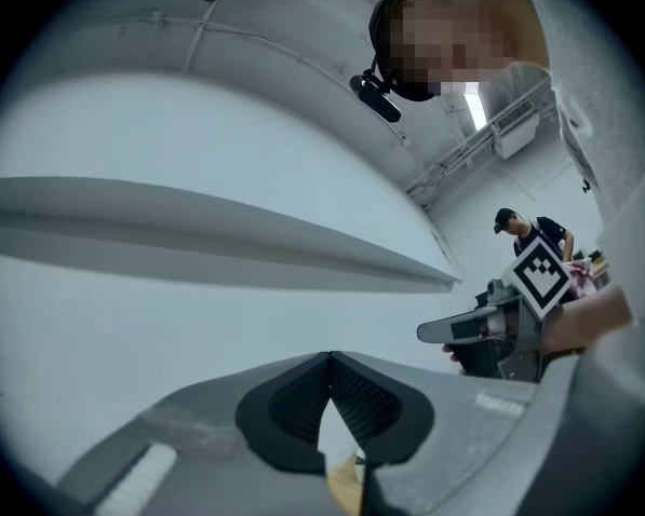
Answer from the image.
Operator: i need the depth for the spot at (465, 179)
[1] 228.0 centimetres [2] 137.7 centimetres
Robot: 1
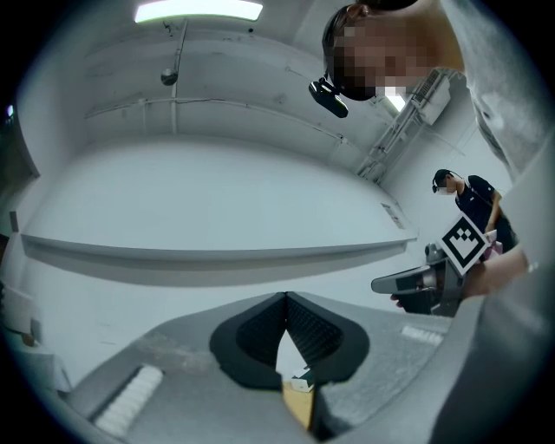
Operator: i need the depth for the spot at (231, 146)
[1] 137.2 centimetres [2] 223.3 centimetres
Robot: 1
